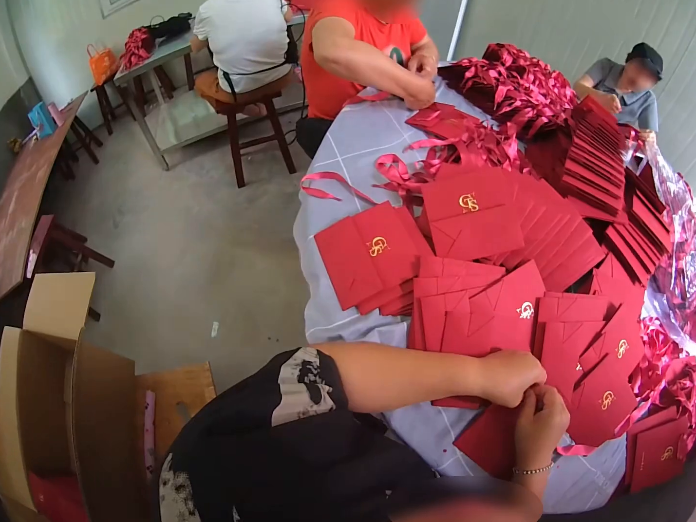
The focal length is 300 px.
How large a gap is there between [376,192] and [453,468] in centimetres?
48.6

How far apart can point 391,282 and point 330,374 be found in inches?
6.91

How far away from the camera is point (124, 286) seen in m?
1.419

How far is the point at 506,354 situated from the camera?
345mm

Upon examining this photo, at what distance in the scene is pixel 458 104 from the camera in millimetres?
721

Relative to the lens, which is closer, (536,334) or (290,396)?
(290,396)

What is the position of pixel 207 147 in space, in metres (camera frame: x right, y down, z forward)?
(-1.167, -0.917, 2.146)

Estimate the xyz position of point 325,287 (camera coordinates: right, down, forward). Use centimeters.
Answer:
(-3.4, 4.1, 46.1)

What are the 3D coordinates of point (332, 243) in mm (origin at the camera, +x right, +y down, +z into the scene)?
(-25, -28, 485)

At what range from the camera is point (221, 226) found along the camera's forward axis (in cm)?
147.4

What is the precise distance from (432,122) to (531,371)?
1.842ft

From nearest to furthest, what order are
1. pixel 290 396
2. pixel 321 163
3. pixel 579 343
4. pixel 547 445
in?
pixel 290 396
pixel 547 445
pixel 579 343
pixel 321 163

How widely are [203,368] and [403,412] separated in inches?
22.17

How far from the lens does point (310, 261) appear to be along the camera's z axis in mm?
496

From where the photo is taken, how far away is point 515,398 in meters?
0.319

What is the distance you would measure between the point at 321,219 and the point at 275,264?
0.938m

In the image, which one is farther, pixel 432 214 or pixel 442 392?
pixel 432 214

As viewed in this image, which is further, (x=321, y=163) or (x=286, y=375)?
(x=321, y=163)

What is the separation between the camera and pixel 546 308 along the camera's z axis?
395mm

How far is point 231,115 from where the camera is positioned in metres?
1.317

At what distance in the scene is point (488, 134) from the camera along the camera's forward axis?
0.589m

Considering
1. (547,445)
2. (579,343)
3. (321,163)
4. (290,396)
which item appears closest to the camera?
(290,396)

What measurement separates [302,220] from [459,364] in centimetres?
36.0
